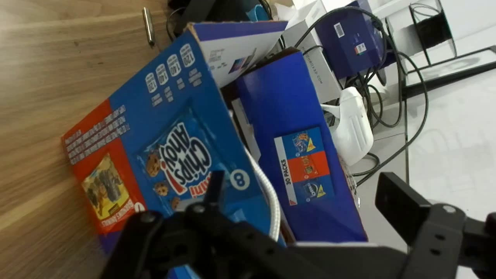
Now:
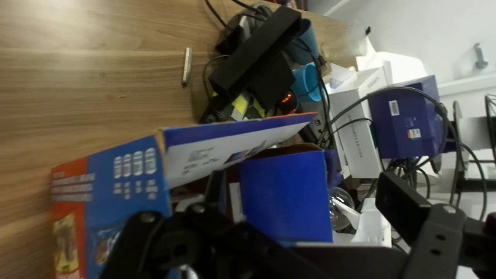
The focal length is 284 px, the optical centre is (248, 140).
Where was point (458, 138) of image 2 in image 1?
[395, 48]
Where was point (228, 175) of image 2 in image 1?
[226, 95]
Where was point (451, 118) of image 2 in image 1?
[386, 32]
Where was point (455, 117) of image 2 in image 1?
[389, 31]
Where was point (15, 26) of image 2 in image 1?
out of view
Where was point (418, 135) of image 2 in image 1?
[364, 48]
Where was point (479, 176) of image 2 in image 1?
[418, 81]
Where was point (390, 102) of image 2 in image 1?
[335, 25]
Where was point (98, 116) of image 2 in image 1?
[85, 83]
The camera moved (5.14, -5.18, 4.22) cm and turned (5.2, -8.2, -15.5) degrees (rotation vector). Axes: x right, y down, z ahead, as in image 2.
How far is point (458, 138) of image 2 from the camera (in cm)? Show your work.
Match in image 1: (395, 48)
Lens distortion: small
Corrected for the turn = (395, 48) rotated by (-5.2, 8.2, 15.5) degrees = (465, 119)
Shift in y = 119 - 138 = -19 px
Pixels from centre = 119 - 140 = -21 px
Depth = (focal length × move down - pixels from centre × move ahead) / shift = (284 × (-5.18) - (-21) × 4.22) / (-19) = (-1471.12 - (-88.62)) / (-19) = -1382.5 / (-19) = 72.8 cm
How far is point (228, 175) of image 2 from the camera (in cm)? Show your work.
Match in image 1: (226, 95)
Lens distortion: small
Corrected for the turn = (226, 95) rotated by (-5.2, 8.2, 15.5) degrees = (276, 122)
Shift in y = 122 - 175 = -53 px
Pixels from centre = 122 - 140 = -18 px
Depth = (focal length × move down - pixels from centre × move ahead) / shift = (284 × (-5.18) - (-18) × 4.22) / (-53) = (-1471.12 - (-75.96)) / (-53) = -1395.16 / (-53) = 26.3 cm
